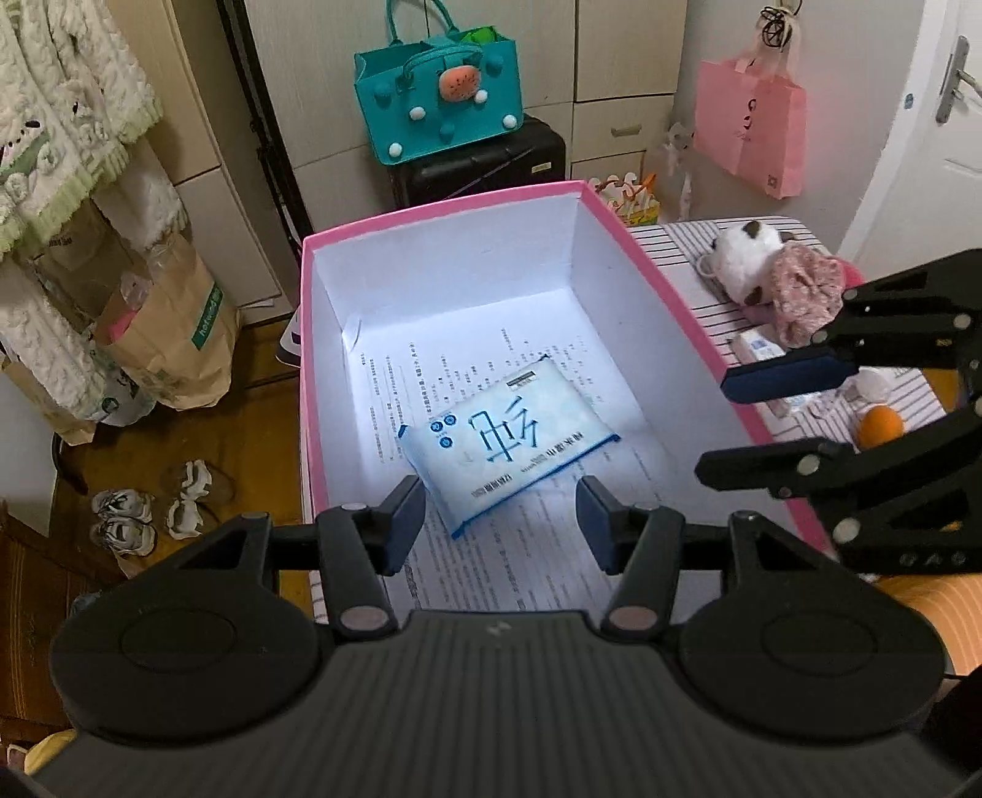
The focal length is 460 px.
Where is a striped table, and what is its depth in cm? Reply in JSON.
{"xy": [679, 254], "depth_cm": 41.1}
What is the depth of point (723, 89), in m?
0.782
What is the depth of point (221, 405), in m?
1.087
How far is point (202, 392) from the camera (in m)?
0.875
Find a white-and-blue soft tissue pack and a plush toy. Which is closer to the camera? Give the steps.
White-and-blue soft tissue pack: pixel (504, 445), depth ≈ 28.1 cm
Plush toy: pixel (755, 271), depth ≈ 32.3 cm
Compare the depths: 28.1 < 32.3
Answer: white-and-blue soft tissue pack
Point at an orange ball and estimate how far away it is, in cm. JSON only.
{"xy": [879, 425], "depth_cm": 26.3}
